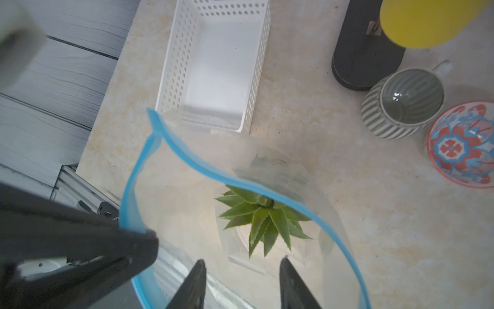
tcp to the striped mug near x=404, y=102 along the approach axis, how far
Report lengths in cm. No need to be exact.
22
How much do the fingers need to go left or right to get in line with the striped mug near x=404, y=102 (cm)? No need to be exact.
right: 25
